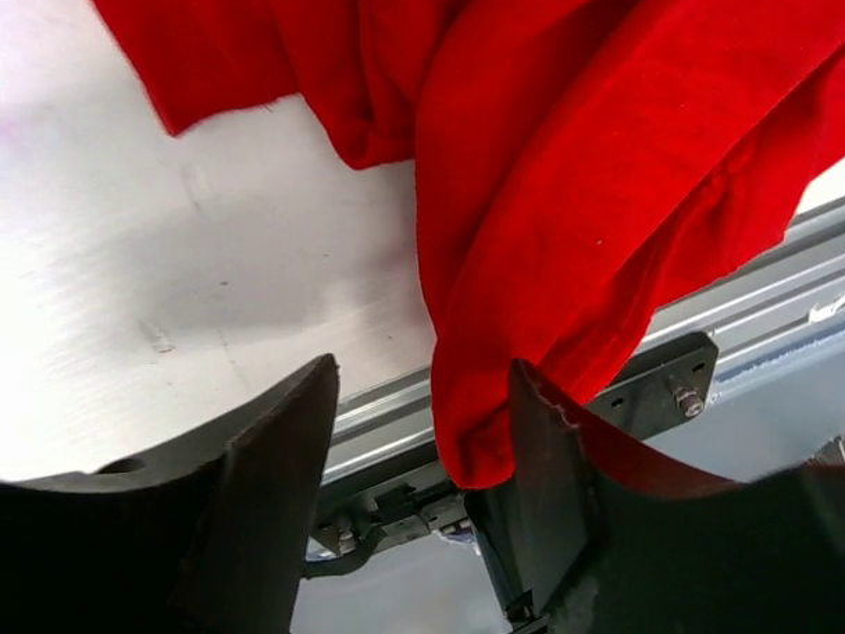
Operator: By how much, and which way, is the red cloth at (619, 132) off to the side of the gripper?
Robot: 4 cm to the right
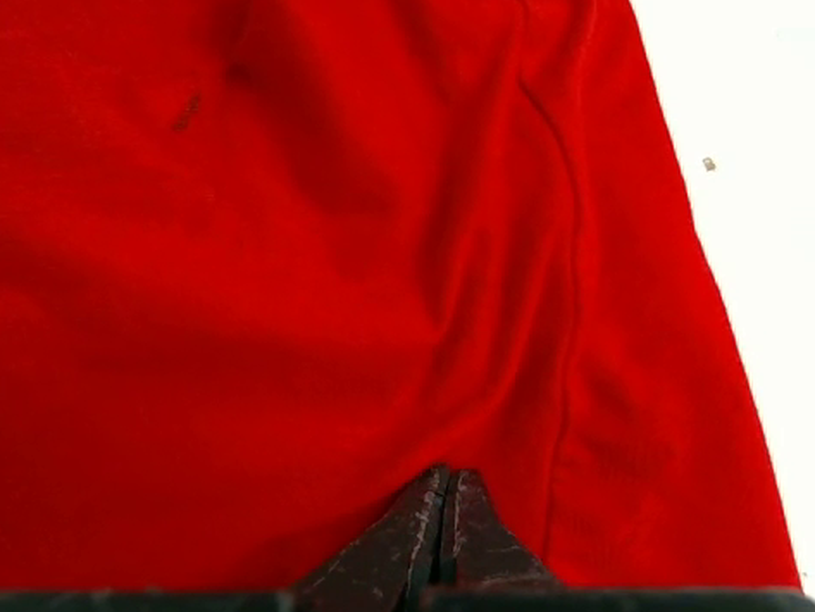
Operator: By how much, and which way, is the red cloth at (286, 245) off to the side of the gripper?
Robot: 3 cm to the left
